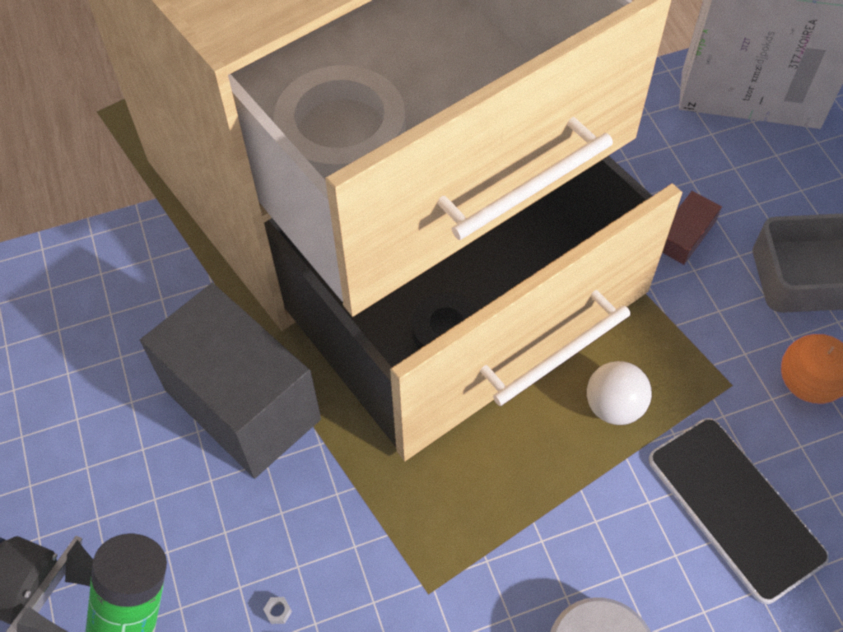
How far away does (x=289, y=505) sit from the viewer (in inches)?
34.79

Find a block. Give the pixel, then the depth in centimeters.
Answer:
(690, 226), 100.3 centimeters

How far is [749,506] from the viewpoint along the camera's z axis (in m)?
0.870

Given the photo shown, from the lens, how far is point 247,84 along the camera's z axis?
0.897 m

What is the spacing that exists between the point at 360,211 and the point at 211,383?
0.803 feet

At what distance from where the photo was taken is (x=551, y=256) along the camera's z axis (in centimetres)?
100.3

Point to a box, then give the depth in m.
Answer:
[233,378], 0.838 m

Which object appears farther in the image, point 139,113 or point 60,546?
point 139,113

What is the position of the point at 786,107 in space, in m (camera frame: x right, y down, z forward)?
(0.392, -0.224, 1.082)

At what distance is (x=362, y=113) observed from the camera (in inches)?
34.55

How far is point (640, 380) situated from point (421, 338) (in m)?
0.201

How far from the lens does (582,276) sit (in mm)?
842

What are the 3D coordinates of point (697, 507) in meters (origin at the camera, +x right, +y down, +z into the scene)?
(0.239, 0.165, 0.870)

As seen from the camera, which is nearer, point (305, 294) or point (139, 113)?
point (305, 294)

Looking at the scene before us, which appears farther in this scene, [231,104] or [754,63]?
[754,63]

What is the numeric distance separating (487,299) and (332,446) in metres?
0.209

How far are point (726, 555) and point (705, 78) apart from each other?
507 millimetres

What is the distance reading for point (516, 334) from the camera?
84.3 centimetres

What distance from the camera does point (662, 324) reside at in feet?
3.196
